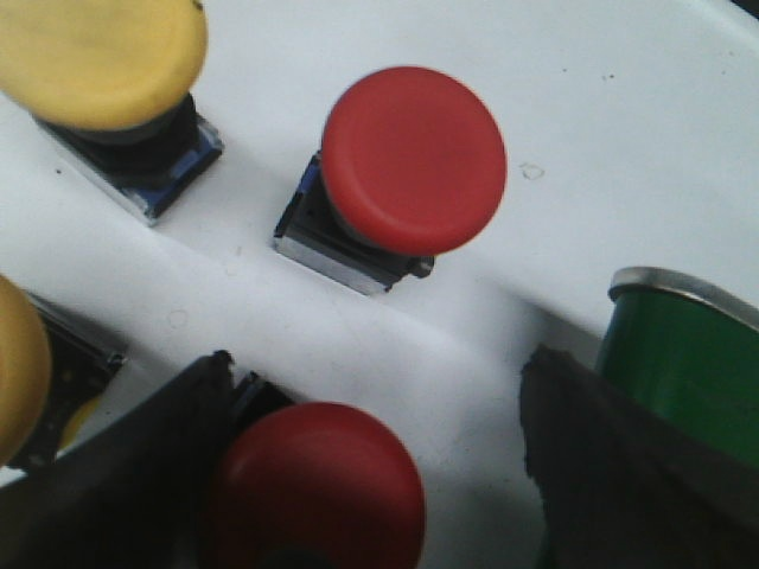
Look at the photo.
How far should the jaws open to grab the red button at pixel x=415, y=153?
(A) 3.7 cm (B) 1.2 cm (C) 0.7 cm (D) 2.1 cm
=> A
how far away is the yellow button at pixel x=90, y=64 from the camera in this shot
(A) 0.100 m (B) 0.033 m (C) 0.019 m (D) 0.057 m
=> A
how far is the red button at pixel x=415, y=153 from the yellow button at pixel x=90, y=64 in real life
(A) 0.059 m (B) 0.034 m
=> A
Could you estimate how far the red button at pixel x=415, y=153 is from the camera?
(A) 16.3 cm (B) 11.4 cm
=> B
